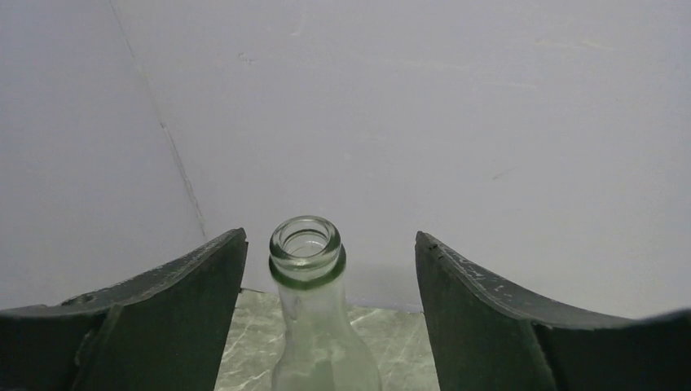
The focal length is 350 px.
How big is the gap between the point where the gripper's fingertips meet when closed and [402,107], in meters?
0.17

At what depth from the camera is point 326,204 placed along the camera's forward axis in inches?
14.40

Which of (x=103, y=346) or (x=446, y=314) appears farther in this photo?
(x=446, y=314)

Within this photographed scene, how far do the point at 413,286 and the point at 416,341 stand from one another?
0.07 metres

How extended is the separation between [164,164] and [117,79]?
3.54 inches

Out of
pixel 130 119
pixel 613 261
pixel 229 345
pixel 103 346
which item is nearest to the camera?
pixel 103 346

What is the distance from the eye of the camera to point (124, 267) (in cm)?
29.9

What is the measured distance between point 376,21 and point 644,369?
0.825 ft

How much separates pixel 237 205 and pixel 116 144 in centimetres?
13.8

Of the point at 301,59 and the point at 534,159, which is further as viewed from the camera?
the point at 534,159

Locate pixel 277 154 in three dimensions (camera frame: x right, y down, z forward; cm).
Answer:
(-6.4, -4.1, 33.6)

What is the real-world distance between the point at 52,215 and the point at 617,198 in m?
0.44

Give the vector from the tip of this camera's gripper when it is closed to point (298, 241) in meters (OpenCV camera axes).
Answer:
(-0.014, 0.002, 0.005)

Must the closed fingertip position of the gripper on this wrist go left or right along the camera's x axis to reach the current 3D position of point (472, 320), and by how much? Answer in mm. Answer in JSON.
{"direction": "right", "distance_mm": 36}

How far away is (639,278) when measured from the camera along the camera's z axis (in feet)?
1.17

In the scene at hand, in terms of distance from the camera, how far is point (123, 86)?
0.28 m

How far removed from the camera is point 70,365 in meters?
0.06

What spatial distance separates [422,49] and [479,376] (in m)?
0.23

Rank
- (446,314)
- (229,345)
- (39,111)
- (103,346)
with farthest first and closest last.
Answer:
(229,345)
(39,111)
(446,314)
(103,346)

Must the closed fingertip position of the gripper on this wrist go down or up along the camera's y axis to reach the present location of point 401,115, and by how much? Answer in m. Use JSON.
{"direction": "up", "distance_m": 0.085}

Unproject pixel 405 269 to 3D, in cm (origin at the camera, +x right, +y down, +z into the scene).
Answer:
(7.0, 8.3, 40.7)

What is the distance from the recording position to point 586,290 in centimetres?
37.8

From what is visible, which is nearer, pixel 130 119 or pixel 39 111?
pixel 39 111

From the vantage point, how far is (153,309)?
3.06 inches

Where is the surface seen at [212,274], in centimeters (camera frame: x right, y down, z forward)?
(-4.2, 2.4, 11.1)

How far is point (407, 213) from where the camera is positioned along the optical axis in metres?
0.35

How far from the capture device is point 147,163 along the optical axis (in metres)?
0.32
